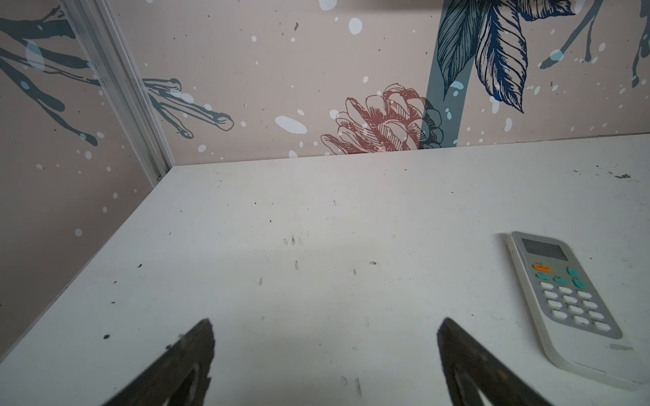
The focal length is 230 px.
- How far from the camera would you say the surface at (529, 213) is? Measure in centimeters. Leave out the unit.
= 31.0
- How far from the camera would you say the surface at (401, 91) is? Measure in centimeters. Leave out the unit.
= 45.7
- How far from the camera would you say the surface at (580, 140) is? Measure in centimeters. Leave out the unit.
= 48.5
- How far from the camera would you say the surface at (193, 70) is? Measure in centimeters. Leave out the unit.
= 40.3
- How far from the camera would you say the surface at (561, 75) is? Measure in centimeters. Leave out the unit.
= 46.8
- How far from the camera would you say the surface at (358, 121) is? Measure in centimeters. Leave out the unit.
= 47.8
